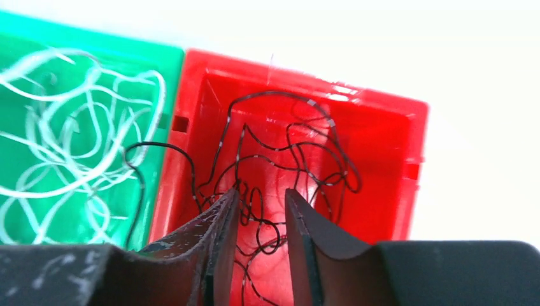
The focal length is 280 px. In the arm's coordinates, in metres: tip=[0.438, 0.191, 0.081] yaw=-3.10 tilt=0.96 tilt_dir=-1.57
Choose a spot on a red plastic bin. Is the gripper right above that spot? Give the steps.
Red plastic bin: at (376, 178)
Going straight down, the gripper lands at: (260, 189)
Offset right in the picture: about 0.064 m
Offset up in the picture: about 0.007 m
Picture right, in the arm's axes = (cos(yaw), sin(yaw)) = (cos(-3.10), sin(-3.10)) = (-0.999, -0.042)
Picture up, in the arm's axes = (-sin(yaw), cos(yaw)) = (0.042, -0.999)
Move = offset right * picture right + offset up * picture up = 0.064 * (-0.999, -0.042) + 0.007 * (0.042, -0.999) = (-0.064, -0.010) m
New position = tip + move = (0.438, 0.191) + (-0.064, -0.010) = (0.374, 0.181) m
Length of the move = sqrt((-0.064)^2 + (-0.010)^2) = 0.065 m
Lined up (within 0.02 m)? 0.065 >= 0.02, so no
